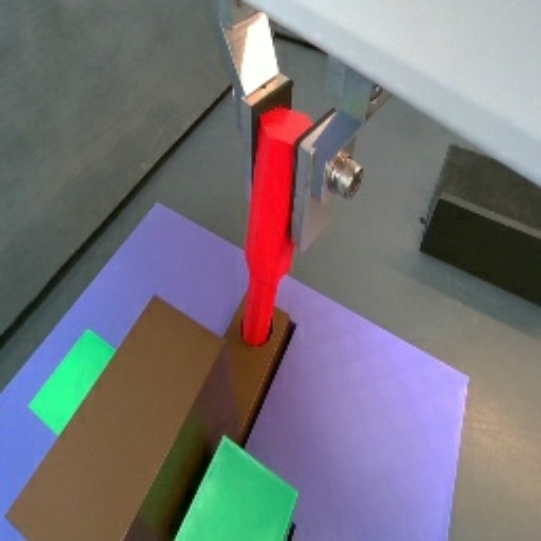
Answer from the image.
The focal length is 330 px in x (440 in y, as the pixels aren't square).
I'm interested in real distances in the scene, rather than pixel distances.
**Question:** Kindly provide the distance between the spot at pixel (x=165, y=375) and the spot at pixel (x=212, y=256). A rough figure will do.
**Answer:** 131 millimeters

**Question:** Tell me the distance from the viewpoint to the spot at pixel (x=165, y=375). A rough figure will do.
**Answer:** 104 millimeters

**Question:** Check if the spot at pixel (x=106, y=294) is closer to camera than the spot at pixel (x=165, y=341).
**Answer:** no

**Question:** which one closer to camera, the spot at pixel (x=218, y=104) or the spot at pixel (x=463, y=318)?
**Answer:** the spot at pixel (x=463, y=318)

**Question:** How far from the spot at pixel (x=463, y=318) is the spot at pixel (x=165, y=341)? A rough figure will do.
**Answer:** 252 millimeters

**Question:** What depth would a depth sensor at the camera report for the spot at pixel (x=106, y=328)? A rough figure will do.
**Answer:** 204 millimeters

